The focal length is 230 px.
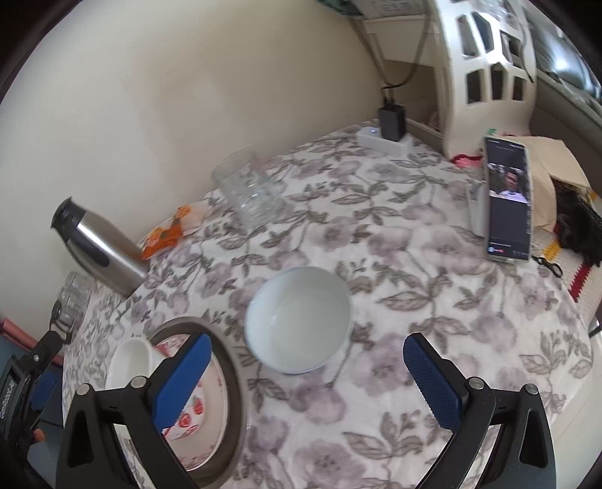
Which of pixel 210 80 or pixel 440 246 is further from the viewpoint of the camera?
pixel 210 80

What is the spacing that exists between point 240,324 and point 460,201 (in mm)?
374

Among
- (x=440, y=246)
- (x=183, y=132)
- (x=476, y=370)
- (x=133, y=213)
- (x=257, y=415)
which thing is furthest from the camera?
(x=133, y=213)

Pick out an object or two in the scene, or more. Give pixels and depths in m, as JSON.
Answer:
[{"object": "white bowl", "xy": [299, 324], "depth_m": 0.254}, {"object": "tablecloth", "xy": [433, 293], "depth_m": 0.238}]

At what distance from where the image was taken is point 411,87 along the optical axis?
45.5 centimetres

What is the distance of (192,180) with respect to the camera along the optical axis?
1.734ft

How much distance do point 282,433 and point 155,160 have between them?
2.027ft

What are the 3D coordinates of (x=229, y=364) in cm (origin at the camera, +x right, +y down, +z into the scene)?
(-7.8, 10.2, 21.4)

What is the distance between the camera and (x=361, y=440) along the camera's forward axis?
17.7 cm

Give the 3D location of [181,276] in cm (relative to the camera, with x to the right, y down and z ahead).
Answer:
(-23.6, 2.1, 39.5)

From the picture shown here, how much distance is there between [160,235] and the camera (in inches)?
17.42

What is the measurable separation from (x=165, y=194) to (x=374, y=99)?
626mm

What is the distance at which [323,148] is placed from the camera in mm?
475

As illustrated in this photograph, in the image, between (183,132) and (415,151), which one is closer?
(415,151)

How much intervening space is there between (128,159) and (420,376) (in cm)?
67.3

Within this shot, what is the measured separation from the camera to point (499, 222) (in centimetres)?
21.0

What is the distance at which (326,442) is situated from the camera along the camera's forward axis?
18.7 centimetres

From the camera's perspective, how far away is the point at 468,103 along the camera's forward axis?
0.853 ft
